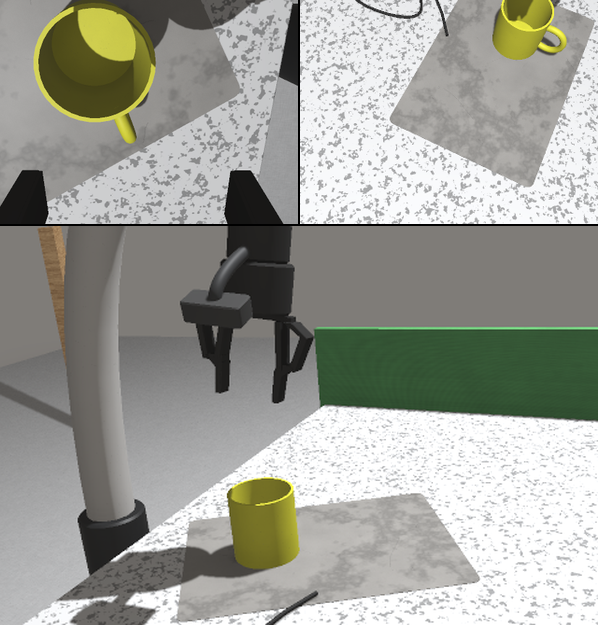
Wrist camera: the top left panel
[request] distance from camera to the mug seen at (95, 64)? Reply in plain English.
[reply] Close to 285 mm.
[request] distance from camera to the spot at pixel (217, 97)? Reply in plain English.
[reply] Close to 321 mm.
[request] distance from camera to the spot at pixel (61, 14)? Reply in plain English.
[reply] Close to 193 mm.
[request] distance from camera to the spot at pixel (210, 204)? Reply in plain English.
[reply] Close to 367 mm.
[request] distance from camera to the spot at pixel (177, 118)? Reply in plain English.
[reply] Close to 322 mm.
